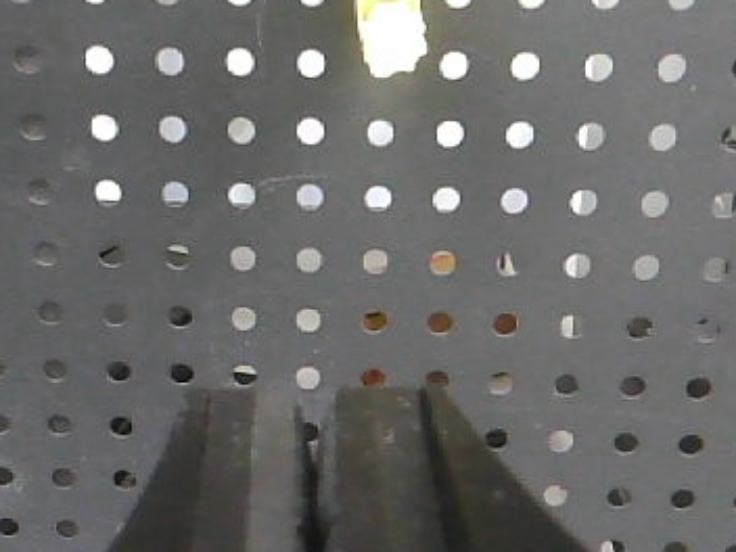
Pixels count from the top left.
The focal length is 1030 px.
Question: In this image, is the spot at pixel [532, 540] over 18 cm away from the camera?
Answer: no

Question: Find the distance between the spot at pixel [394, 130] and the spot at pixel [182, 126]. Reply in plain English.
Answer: Roughly 4.9 cm.

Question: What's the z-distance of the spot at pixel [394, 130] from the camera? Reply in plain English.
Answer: 23.7 cm.

